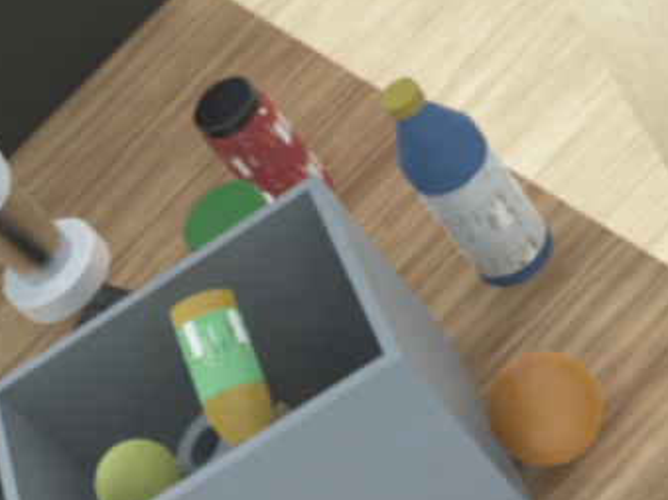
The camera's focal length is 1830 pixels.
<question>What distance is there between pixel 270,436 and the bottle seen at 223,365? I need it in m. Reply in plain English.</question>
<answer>It's about 0.09 m.</answer>
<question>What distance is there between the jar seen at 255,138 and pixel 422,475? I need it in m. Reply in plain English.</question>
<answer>It's about 0.41 m.</answer>
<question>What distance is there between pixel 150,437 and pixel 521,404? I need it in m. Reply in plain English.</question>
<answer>It's about 0.31 m.</answer>
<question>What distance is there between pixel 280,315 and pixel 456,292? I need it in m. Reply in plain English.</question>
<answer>It's about 0.18 m.</answer>
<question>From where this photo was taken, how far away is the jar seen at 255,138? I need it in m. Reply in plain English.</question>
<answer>It's about 1.55 m away.</answer>
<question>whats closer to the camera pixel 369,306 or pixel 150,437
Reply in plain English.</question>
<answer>I'd say pixel 369,306.</answer>
